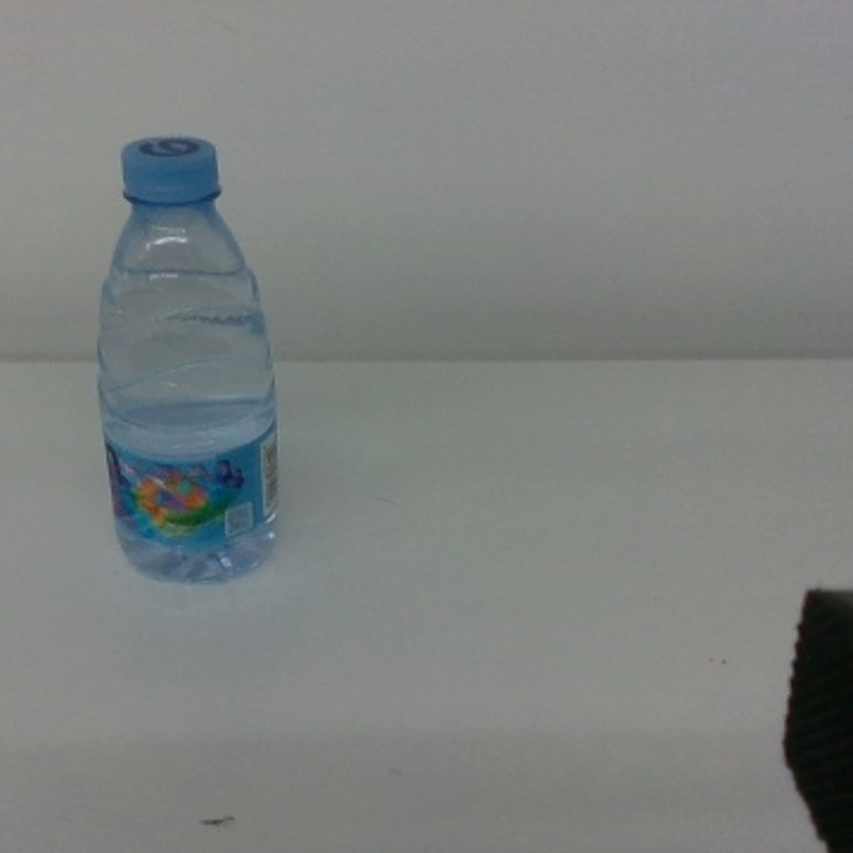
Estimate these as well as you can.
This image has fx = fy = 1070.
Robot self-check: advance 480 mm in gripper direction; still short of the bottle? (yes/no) no
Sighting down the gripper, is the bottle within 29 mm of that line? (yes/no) no
